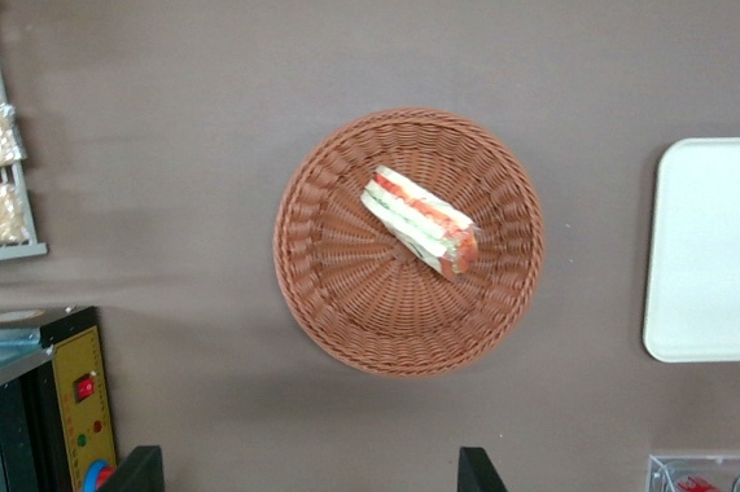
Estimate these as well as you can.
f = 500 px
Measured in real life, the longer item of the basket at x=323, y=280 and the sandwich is the basket.
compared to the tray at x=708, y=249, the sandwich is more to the left in this shot.
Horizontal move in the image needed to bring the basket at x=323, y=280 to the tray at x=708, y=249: right.
